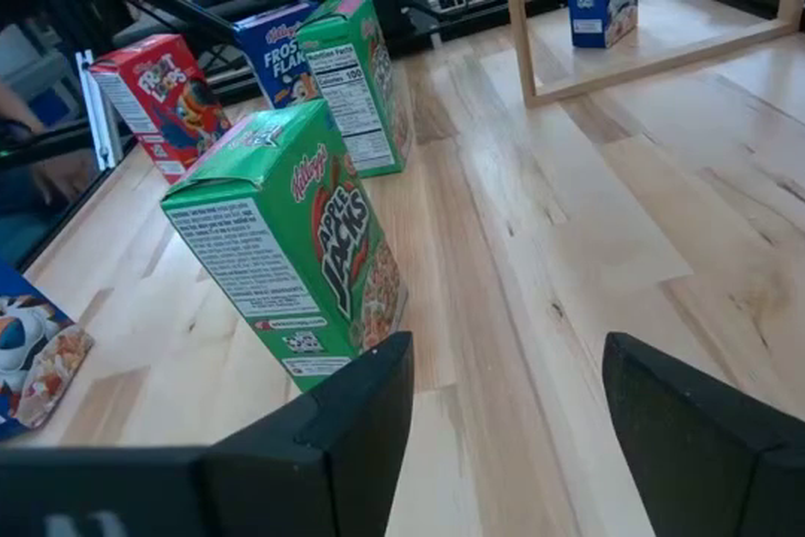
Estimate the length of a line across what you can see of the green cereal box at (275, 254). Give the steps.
True span ~ 7.9 cm
Endpoints: (224, 288), (364, 195)
Span in the image = sqrt((364 - 224)**2 + (288 - 195)**2) = 168 px
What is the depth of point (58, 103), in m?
2.812
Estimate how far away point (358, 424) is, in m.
0.069
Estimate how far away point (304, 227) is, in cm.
19.1
